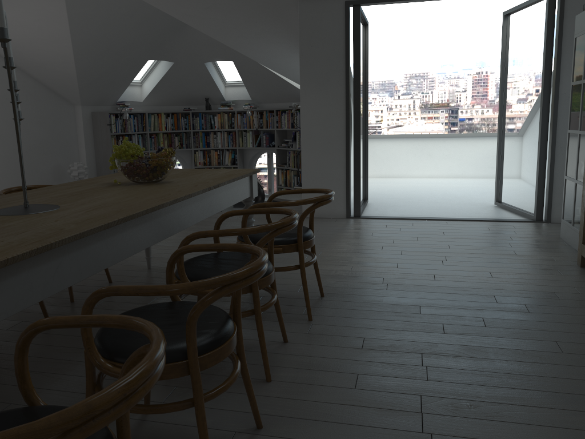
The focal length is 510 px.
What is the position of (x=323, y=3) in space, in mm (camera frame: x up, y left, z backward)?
(2210, -336, -5568)

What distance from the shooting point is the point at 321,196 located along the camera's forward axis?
288cm

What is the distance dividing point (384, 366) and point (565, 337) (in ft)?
3.37

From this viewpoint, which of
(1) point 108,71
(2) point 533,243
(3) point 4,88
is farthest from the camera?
(1) point 108,71

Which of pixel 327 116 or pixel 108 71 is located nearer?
pixel 327 116

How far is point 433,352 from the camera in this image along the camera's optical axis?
2.52m

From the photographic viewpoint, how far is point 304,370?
2373 millimetres

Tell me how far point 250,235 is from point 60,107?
7.00m

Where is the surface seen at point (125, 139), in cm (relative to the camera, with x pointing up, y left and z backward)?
(39, 99, -301)

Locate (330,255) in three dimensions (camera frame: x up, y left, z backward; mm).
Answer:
(-437, -326, -4345)

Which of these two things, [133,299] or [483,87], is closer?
[133,299]

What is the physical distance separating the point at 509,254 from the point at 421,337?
195cm

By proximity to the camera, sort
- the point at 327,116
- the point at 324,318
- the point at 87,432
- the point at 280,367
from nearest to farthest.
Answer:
the point at 87,432, the point at 280,367, the point at 324,318, the point at 327,116

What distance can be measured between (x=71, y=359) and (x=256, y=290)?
1.07m

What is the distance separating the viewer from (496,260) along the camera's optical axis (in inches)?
160

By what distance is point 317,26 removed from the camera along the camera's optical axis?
5625 millimetres

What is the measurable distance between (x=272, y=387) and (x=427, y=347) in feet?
2.81

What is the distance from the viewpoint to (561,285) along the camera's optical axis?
3.45 metres

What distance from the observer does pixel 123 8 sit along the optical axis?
686cm

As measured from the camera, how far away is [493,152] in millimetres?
9109

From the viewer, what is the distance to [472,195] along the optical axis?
7304mm

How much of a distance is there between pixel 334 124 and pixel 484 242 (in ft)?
6.92

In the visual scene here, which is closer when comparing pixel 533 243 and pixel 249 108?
pixel 533 243
